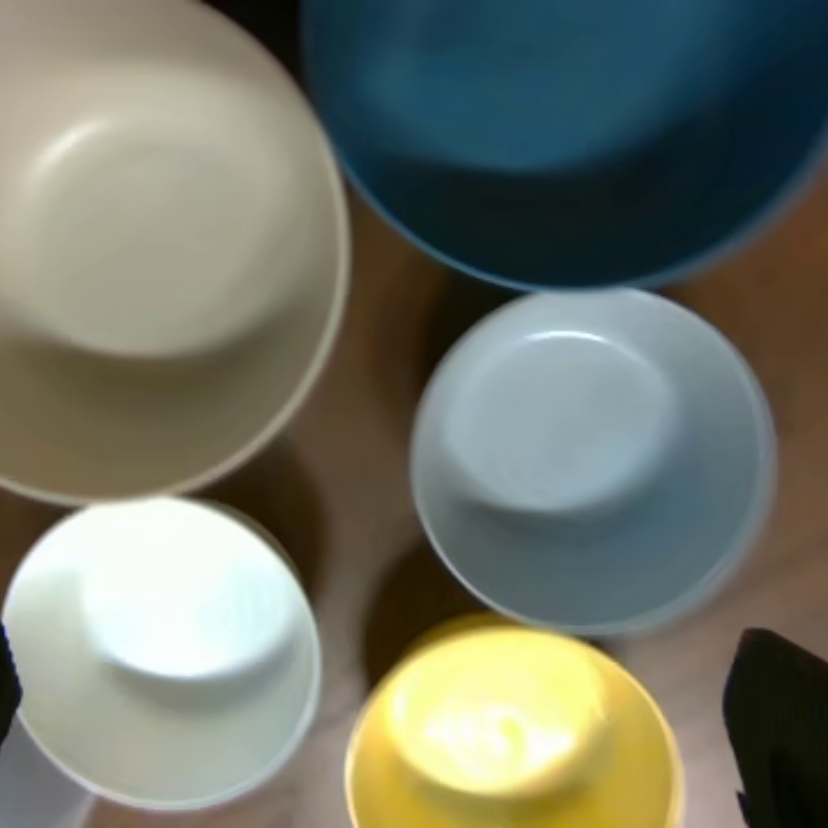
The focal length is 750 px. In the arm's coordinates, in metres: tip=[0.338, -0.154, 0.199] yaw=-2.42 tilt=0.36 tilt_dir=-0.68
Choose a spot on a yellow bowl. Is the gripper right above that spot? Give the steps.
Yellow bowl: at (511, 734)
Where the gripper would land: (394, 460)
Error right in the picture ≈ 0.050 m
Error up in the picture ≈ -0.114 m
Picture right, in the arm's axes = (cos(yaw), sin(yaw)) = (cos(-2.42), sin(-2.42)) = (-0.751, -0.661)
Picture up, in the arm's axes = (-sin(yaw), cos(yaw)) = (0.661, -0.751)
Move = error right * picture right + error up * picture up = 0.050 * (-0.751, -0.661) + (-0.114) * (0.661, -0.751) = (-0.113, 0.053) m
Target = tip + move = (0.338, -0.154) + (-0.113, 0.053) = (0.225, -0.101) m
Distance to move = sqrt((-0.113)^2 + 0.053^2) = 0.125 m
Lined up (within 0.02 m)? 0.125 >= 0.02, so no
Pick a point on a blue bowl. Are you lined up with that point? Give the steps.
Blue bowl: at (578, 139)
Where the gripper would land: (394, 460)
Error right in the picture ≈ 0.068 m
Error up in the picture ≈ 0.125 m
Picture right, in the arm's axes = (cos(yaw), sin(yaw)) = (cos(-2.42), sin(-2.42)) = (-0.751, -0.661)
Picture up, in the arm's axes = (-sin(yaw), cos(yaw)) = (0.661, -0.751)
Move = error right * picture right + error up * picture up = 0.068 * (-0.751, -0.661) + 0.125 * (0.661, -0.751) = (0.032, -0.139) m
Target = tip + move = (0.338, -0.154) + (0.032, -0.139) = (0.370, -0.293) m
Distance to move = sqrt(0.032^2 + (-0.139)^2) = 0.143 m
Lined up (within 0.02 m)? 0.143 >= 0.02, so no
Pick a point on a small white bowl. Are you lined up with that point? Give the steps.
Small white bowl: at (592, 435)
Where the gripper would land: (394, 460)
Error right in the picture ≈ 0.077 m
Error up in the picture ≈ 0.012 m
Picture right, in the arm's axes = (cos(yaw), sin(yaw)) = (cos(-2.42), sin(-2.42)) = (-0.751, -0.661)
Picture up, in the arm's axes = (-sin(yaw), cos(yaw)) = (0.661, -0.751)
Move = error right * picture right + error up * picture up = 0.077 * (-0.751, -0.661) + 0.012 * (0.661, -0.751) = (-0.050, -0.060) m
Target = tip + move = (0.338, -0.154) + (-0.050, -0.060) = (0.288, -0.214) m
Distance to move = sqrt((-0.050)^2 + (-0.060)^2) = 0.078 m
Lined up (within 0.02 m)? 0.078 >= 0.02, so no
